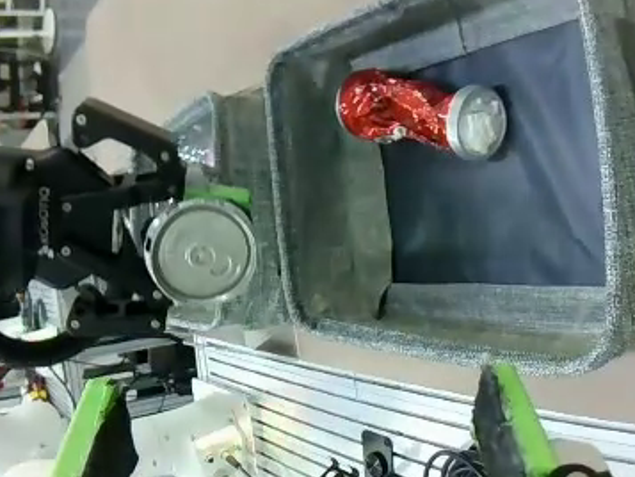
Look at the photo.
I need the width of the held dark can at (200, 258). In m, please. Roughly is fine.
0.06 m

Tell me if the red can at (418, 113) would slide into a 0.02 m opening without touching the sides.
no

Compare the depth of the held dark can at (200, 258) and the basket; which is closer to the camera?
the basket

